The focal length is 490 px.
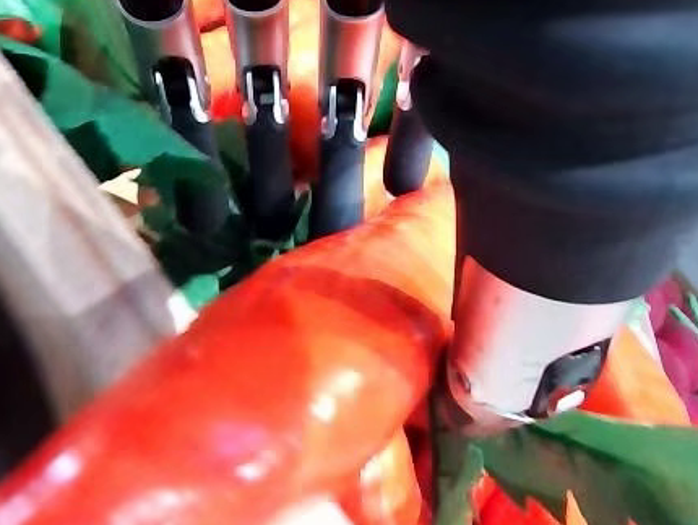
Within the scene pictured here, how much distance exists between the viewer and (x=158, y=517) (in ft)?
0.220

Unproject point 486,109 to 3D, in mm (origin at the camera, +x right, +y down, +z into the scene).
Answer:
(17, -20, 63)

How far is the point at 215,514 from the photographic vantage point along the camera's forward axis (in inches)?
2.77

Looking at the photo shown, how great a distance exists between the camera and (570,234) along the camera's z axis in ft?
0.224

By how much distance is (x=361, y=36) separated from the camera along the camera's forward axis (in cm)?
10.2

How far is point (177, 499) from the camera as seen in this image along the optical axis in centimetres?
6.8

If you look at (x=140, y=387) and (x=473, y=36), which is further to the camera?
(x=140, y=387)

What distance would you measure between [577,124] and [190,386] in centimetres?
6.5

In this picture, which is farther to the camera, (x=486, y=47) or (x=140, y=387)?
(x=140, y=387)

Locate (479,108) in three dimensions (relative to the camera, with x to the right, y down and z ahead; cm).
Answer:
(1.7, -2.0, 6.3)

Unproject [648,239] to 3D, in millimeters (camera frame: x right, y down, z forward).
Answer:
(39, -3, 68)

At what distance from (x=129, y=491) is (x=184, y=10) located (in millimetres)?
84

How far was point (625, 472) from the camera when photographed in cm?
9.8

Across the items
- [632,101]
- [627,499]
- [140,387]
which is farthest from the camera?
[627,499]

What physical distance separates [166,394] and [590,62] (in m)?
0.071

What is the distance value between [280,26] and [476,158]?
0.209 ft

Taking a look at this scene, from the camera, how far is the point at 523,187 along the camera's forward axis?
0.064m

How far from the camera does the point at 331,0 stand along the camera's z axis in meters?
0.098

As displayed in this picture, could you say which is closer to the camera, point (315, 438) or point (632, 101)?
point (632, 101)

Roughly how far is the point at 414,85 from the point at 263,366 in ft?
0.165

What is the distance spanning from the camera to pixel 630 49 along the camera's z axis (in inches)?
1.92

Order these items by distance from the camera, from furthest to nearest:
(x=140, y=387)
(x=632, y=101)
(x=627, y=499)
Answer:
(x=627, y=499) > (x=140, y=387) > (x=632, y=101)
